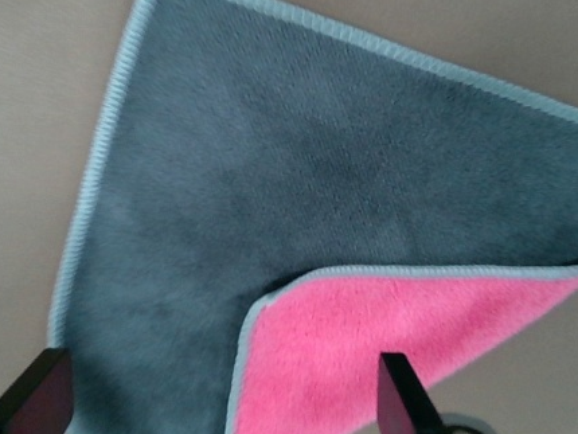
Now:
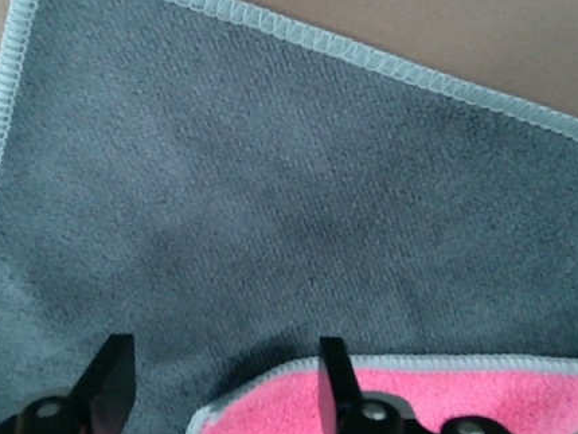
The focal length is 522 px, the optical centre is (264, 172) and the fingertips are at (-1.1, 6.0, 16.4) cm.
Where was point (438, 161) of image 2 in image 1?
[427, 120]
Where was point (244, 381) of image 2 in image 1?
[285, 287]
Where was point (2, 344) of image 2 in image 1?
[107, 258]
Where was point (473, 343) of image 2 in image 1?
[453, 258]
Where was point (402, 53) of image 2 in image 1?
[402, 41]
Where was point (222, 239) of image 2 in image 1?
[271, 177]
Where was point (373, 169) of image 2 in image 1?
[380, 126]
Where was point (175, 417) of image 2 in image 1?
[231, 316]
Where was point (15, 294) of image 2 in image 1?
[120, 219]
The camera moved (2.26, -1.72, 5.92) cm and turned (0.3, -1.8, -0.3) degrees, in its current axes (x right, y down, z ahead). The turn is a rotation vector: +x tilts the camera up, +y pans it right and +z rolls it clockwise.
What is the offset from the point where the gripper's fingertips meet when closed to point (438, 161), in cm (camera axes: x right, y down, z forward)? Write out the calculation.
Same point in image 1: (427, 120)
Lens distortion: small
Corrected for the turn = (427, 120) rotated by (-0.3, 1.8, 0.3) degrees = (445, 123)
Disparity in y = 123 - 161 = -38 px
Pixels from centre = 123 - 172 = -49 px
Depth = (focal length · move down - pixels from centre · move ahead) / disparity = (522 · (-1.72) - (-49) · 5.92) / (-38) = (-897.84 - (-290.08)) / (-38) = -607.76 / (-38) = 16.0 cm
Right of the camera = (x - centre x) · depth / focal length = (438 - 264) · 16.0 / 522 = 5.3 cm
Down from the camera = (y - centre y) · depth / focal length = (161 - 172) · 16.0 / 522 = -0.3 cm
From the fingertips = (right, down, depth) - fingertips = (5.3, -0.3, 16.0) - (-1.1, 6.0, 16.4) = (6.4, -6.3, -0.4) cm
Would closing now pinch that exact spot? no
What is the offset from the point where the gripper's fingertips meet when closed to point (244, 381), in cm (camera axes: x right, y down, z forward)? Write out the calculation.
Same point in image 1: (285, 287)
Lens distortion: small
Corrected for the turn = (285, 287) rotated by (-0.3, 1.8, 0.3) degrees = (301, 290)
Disparity in y = 290 - 381 = -91 px
Pixels from centre = 290 - 172 = 118 px
Depth = (focal length · move down - pixels from centre · move ahead) / disparity = (522 · (-1.72) - 118 · 5.92) / (-91) = (-897.84 - 698.56) / (-91) = -1596.4 / (-91) = 17.5 cm
Right of the camera = (x - centre x) · depth / focal length = (244 - 264) · 17.5 / 522 = -0.7 cm
Down from the camera = (y - centre y) · depth / focal length = (381 - 172) · 17.5 / 522 = 7.0 cm
From the fingertips = (right, down, depth) - fingertips = (-0.7, 7.0, 17.5) - (-1.1, 6.0, 16.4) = (0.4, 1.0, 1.1) cm
Would closing now pinch that exact spot? maybe
